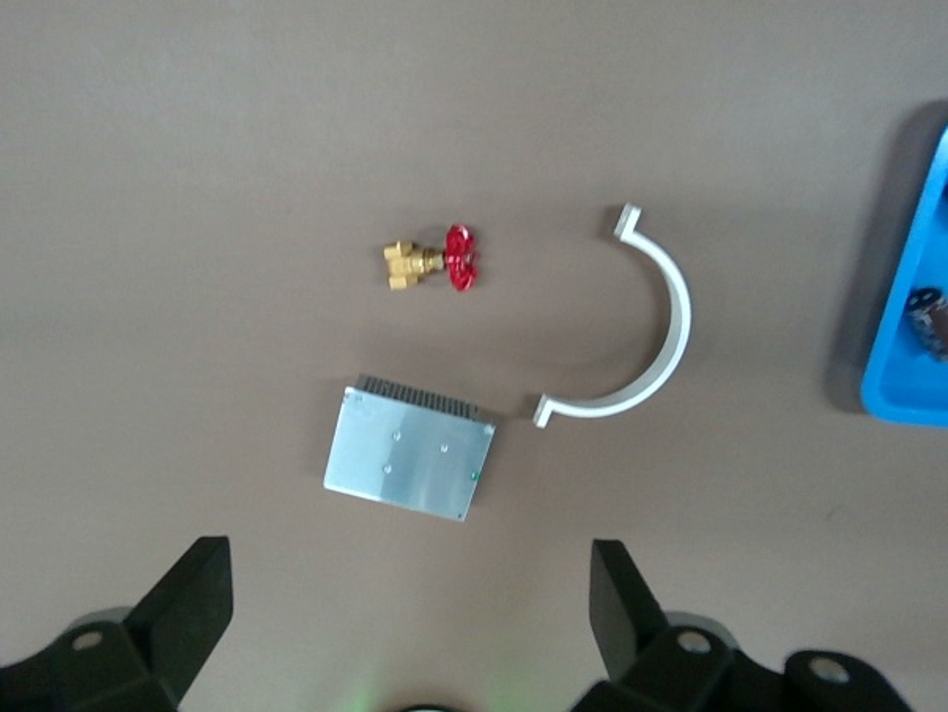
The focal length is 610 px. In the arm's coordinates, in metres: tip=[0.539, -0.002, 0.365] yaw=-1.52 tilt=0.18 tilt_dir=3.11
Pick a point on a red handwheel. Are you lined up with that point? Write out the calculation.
Red handwheel: pixel (460, 248)
Spot straight below the gripper: (442, 299)
Gap right in the image ~ 0.015 m
Gap up in the image ~ 0.048 m
Image right, in the arm's axes = (cos(yaw), sin(yaw)) = (cos(-1.52), sin(-1.52)) = (0.051, -0.999)
Image up, in the arm's axes = (-sin(yaw), cos(yaw)) = (0.999, 0.051)
Move = gap right * image right + gap up * image up = 0.015 * (0.051, -0.999) + 0.048 * (0.999, 0.051) = (0.049, -0.013) m
Goal = tip + move = (0.539, -0.002) + (0.049, -0.013) = (0.588, -0.015) m
Distance to move = sqrt(0.049**2 + (-0.013)**2) = 0.051 m
Lined up (within 0.02 m)? 0.051 >= 0.02, so no
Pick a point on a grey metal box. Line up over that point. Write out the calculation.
Grey metal box: pixel (410, 446)
Spot straight below the gripper: (442, 299)
Gap right in the image ~ -0.030 m
Gap up in the image ~ -0.121 m
Image right, in the arm's axes = (cos(yaw), sin(yaw)) = (cos(-1.52), sin(-1.52)) = (0.051, -0.999)
Image up, in the arm's axes = (-sin(yaw), cos(yaw)) = (0.999, 0.051)
Move = gap right * image right + gap up * image up = -0.030 * (0.051, -0.999) + (-0.121) * (0.999, 0.051) = (-0.122, 0.024) m
Goal = tip + move = (0.539, -0.002) + (-0.122, 0.024) = (0.417, 0.022) m
Distance to move = sqrt((-0.122)**2 + 0.024**2) = 0.124 m
Lined up before the move (within 0.02 m)? 0.124 >= 0.02, so no
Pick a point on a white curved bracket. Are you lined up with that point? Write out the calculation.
White curved bracket: pixel (655, 375)
Spot straight below the gripper: (442, 299)
Gap right in the image ~ 0.180 m
Gap up in the image ~ -0.065 m
Image right, in the arm's axes = (cos(yaw), sin(yaw)) = (cos(-1.52), sin(-1.52)) = (0.051, -0.999)
Image up, in the arm's axes = (-sin(yaw), cos(yaw)) = (0.999, 0.051)
Move = gap right * image right + gap up * image up = 0.180 * (0.051, -0.999) + (-0.065) * (0.999, 0.051) = (-0.056, -0.183) m
Goal = tip + move = (0.539, -0.002) + (-0.056, -0.183) = (0.483, -0.185) m
Distance to move = sqrt((-0.056)**2 + (-0.183)**2) = 0.191 m
Lined up (within 0.02 m)? 0.191 >= 0.02, so no
